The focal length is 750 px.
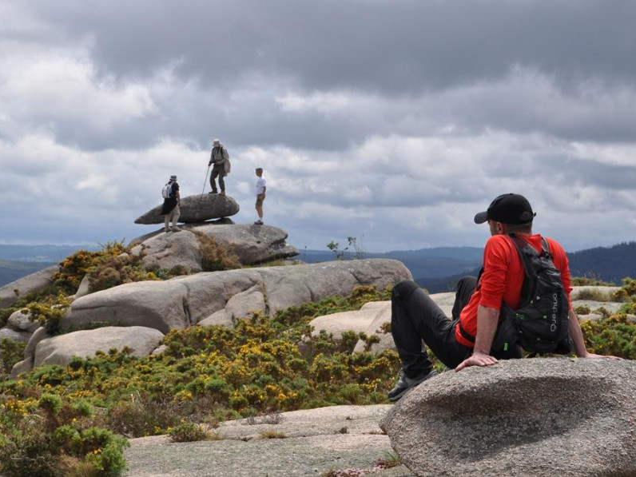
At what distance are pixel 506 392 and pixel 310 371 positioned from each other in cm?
950

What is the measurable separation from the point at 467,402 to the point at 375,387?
25.8 feet

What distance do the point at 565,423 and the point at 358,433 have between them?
4018 mm

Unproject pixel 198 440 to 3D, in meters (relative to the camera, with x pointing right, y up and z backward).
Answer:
(-1.62, -2.74, -10.17)

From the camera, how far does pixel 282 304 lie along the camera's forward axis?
26390 mm

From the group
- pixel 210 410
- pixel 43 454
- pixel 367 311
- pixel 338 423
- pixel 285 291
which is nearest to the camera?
pixel 43 454

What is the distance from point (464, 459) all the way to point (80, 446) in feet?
14.6

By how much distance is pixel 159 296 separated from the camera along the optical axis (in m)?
23.9

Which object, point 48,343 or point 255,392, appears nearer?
point 255,392

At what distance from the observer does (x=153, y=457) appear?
357 inches

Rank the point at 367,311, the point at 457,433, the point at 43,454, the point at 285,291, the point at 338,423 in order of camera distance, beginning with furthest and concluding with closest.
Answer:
the point at 285,291
the point at 367,311
the point at 338,423
the point at 43,454
the point at 457,433

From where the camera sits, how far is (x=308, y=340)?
62.5 feet

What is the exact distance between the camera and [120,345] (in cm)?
2044

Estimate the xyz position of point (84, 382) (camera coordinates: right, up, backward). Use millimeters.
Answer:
(-5268, -3242, -16908)

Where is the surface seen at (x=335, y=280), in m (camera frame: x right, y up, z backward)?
(0.69, -1.62, -28.89)

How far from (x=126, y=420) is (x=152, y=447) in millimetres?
2194

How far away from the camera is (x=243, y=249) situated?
3395 cm

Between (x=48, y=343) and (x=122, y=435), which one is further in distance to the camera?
(x=48, y=343)

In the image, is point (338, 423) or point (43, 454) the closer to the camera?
point (43, 454)

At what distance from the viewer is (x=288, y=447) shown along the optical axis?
9.11 meters

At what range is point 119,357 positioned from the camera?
1907 cm

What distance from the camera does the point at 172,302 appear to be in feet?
78.9

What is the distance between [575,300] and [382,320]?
19.5 feet
